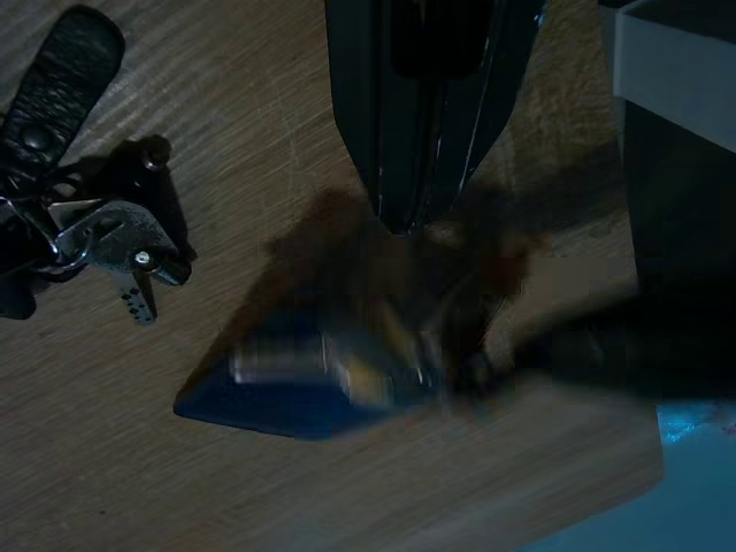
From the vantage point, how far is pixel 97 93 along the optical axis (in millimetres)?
114

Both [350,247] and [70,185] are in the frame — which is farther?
[350,247]

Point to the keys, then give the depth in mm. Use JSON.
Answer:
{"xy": [98, 236], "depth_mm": 123}

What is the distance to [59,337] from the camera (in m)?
0.15

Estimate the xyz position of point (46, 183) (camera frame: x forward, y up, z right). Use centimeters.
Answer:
(12.2, 2.6, -8.7)

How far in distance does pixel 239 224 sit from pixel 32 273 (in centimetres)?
5.9

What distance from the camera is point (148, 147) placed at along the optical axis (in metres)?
0.13

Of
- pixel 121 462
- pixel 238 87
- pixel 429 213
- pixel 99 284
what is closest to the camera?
pixel 429 213

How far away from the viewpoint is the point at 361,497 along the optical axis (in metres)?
0.26

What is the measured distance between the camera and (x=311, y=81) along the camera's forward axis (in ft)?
0.41

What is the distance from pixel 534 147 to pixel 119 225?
0.13 metres

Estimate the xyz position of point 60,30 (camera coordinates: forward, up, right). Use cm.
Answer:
(10.5, 5.7, -7.1)

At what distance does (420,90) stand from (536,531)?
0.39 m

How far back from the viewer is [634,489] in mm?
347

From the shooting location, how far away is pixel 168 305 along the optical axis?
15.6cm

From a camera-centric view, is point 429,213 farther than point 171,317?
No

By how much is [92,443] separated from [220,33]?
16.2cm

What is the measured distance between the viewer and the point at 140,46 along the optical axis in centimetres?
11.2
